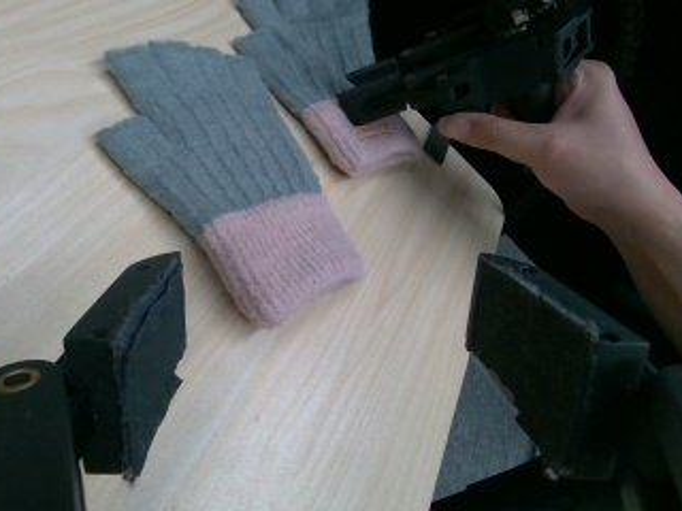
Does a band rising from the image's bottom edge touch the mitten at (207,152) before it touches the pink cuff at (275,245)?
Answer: no
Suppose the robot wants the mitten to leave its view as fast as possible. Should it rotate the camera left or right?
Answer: right
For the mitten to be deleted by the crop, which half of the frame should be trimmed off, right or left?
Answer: left
